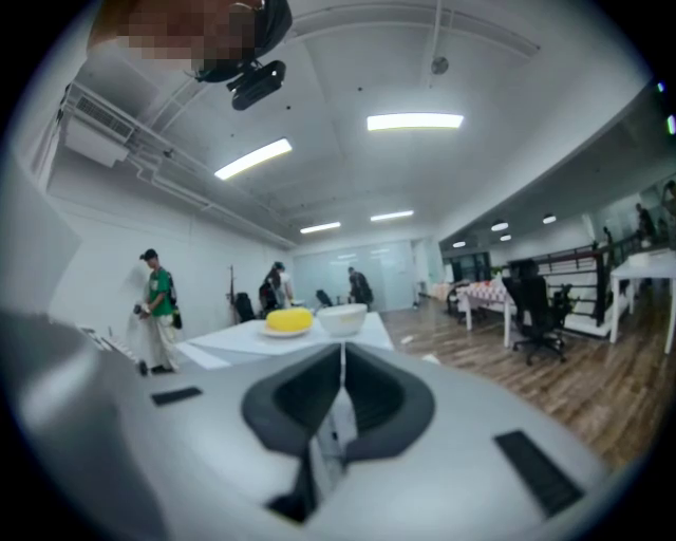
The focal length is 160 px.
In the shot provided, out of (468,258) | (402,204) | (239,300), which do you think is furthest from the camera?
(402,204)

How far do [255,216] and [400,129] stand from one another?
4.224 m

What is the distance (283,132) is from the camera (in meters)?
2.237

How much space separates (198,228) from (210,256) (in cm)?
65.7

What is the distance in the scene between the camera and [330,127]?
7.554 ft

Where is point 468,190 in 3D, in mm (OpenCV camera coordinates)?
(2970, -1781, 2975)

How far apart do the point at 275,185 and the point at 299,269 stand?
308.3cm

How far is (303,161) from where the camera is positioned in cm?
311.0

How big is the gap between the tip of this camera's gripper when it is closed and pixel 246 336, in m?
0.330

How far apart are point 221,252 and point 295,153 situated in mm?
2782

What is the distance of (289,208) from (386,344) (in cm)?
562.0

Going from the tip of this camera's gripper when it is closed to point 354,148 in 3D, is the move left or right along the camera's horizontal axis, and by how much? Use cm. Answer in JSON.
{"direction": "right", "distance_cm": 25.6}

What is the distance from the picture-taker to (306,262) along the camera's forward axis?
5803 millimetres

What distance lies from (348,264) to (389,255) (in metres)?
1.473

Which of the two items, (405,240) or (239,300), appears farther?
(405,240)

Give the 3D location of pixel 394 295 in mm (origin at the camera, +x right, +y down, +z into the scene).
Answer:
(1768, 990, 5220)

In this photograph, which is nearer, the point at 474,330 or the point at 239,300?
the point at 474,330

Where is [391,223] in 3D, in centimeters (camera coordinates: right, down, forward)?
(176.0, -153.8, 549.9)

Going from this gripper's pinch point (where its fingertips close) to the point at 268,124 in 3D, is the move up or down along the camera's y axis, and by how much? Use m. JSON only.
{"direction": "up", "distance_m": 2.405}

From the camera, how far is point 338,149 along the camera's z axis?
2.859 m

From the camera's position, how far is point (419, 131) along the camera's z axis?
7.779ft

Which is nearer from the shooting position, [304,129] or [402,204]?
[304,129]

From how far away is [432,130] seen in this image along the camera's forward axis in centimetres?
228.9

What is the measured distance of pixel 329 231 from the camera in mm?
5837

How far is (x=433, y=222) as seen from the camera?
16.958 feet

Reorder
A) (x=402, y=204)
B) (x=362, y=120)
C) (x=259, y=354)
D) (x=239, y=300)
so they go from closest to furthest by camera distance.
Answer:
1. (x=259, y=354)
2. (x=362, y=120)
3. (x=239, y=300)
4. (x=402, y=204)

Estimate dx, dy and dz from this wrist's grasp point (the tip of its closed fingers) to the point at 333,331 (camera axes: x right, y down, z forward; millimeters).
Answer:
(-9, 64, 168)
